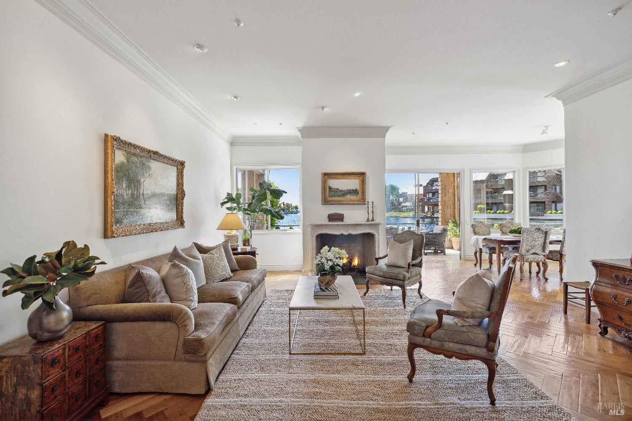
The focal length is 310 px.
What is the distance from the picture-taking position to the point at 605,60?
3.32 metres

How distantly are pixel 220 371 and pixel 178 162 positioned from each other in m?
2.61

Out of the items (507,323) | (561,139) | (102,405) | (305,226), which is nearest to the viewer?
(102,405)

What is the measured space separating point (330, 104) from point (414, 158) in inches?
159

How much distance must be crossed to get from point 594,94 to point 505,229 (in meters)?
3.87

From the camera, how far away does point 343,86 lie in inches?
155

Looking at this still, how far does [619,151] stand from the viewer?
3.56m

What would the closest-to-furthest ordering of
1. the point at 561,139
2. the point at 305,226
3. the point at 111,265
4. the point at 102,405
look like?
1. the point at 102,405
2. the point at 111,265
3. the point at 305,226
4. the point at 561,139

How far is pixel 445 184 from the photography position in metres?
9.46

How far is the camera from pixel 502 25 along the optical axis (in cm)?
265

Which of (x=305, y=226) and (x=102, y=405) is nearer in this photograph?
(x=102, y=405)

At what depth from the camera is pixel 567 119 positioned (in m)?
4.21

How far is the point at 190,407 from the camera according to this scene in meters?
2.13

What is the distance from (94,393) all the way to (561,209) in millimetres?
9198

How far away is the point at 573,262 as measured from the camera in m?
4.13

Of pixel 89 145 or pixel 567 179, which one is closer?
pixel 89 145

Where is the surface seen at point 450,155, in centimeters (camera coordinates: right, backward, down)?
(347, -794, -140)

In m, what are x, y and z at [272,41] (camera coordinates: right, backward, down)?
(-0.40, -2.88, -1.58)

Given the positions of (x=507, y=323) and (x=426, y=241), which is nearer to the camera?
(x=507, y=323)

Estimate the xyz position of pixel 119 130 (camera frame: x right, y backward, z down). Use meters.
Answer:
(-1.82, -2.87, -0.74)

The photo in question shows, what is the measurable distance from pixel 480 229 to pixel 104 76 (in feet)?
24.5

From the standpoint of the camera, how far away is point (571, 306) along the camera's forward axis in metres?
4.14

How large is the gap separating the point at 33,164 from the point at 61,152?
0.81ft
